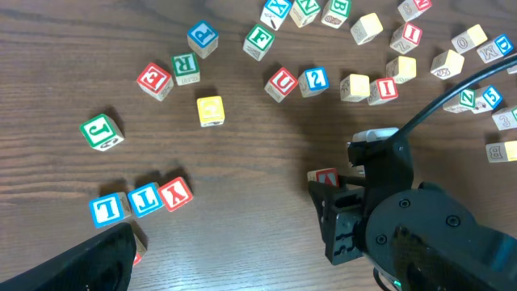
Of the two ends of the x-interval covering the plain cream wooden cube at (367, 27) and the yellow cube at (211, 108), which, left or right, is set by the yellow cube at (211, 108)? left
Counting pixel rows from the top of the image, which of the yellow cube at (211, 108) or the plain cream wooden cube at (367, 27) has the higher row index? the yellow cube
If someone looks at this photo as it is, which side, left or right, should they search for the plain cream wooden cube at (367, 27)? right
Coming at the yellow cube at (211, 108) from the side nearest the gripper: is that from the right or left in the image? right
